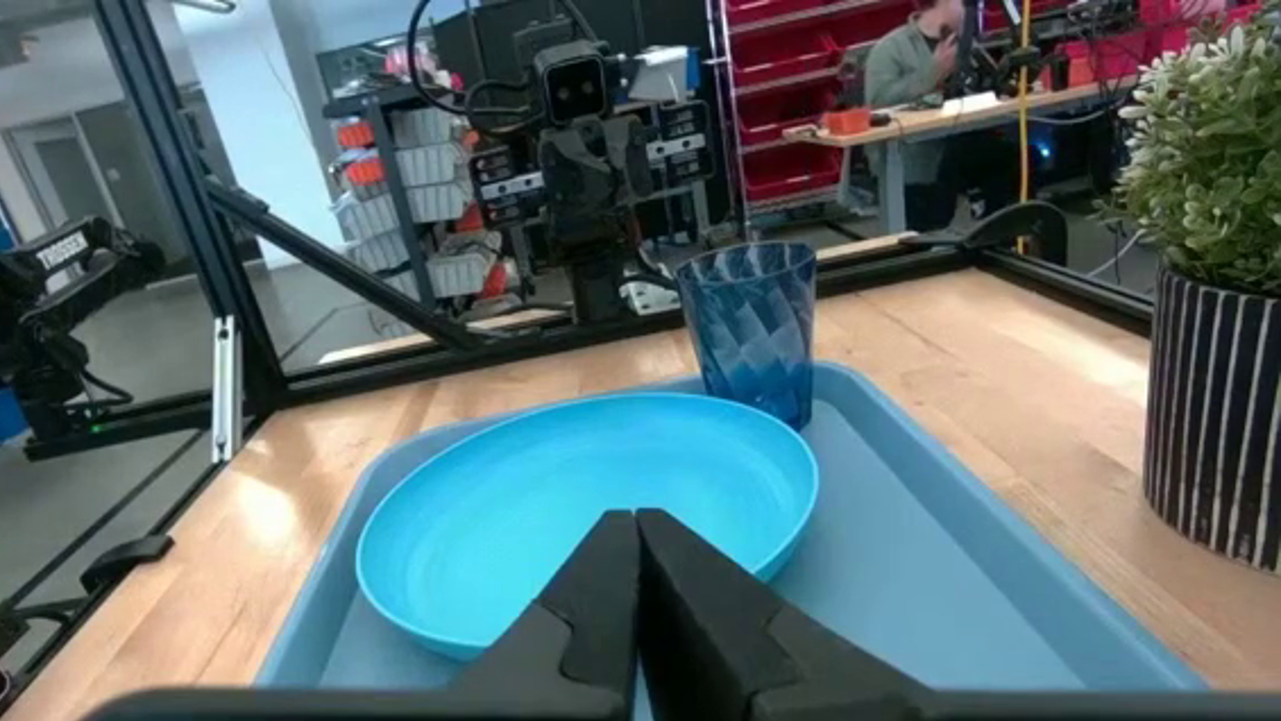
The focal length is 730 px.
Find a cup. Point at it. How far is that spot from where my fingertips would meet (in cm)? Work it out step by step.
Where the fingertips would meet: at (629, 534), depth ≈ 10.9 cm
Cup: at (751, 329), depth ≈ 43.6 cm
Ahead = object depth - fingertip depth = 43.6 - 10.9 = 32.7 cm
Right of the fingertips ≈ 10.5 cm
Down from the fingertips ≈ -6.6 cm
Straight-line distance = sqrt(ahead^2 + right^2 + down^2) = sqrt(32.7^2 + 10.5^2 + (-6.6)^2) = 35.0 cm
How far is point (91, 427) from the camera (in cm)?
76.9
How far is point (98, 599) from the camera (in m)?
0.473
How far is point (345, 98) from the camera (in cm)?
236.0
